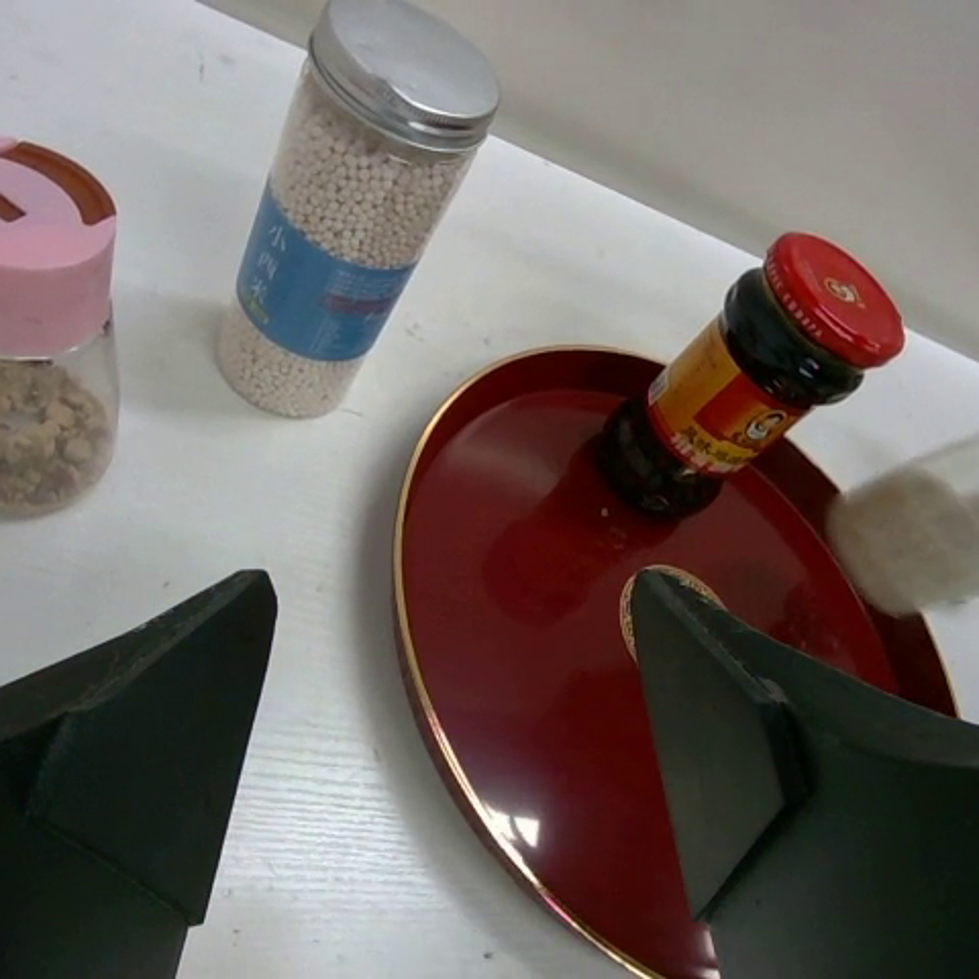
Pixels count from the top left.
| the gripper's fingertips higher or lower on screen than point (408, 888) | Higher. |
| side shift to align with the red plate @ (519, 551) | Right: 1 inch. |
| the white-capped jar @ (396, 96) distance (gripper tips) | 6 inches. |
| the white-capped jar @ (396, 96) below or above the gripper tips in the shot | Above. |
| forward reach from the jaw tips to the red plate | 5 inches. |
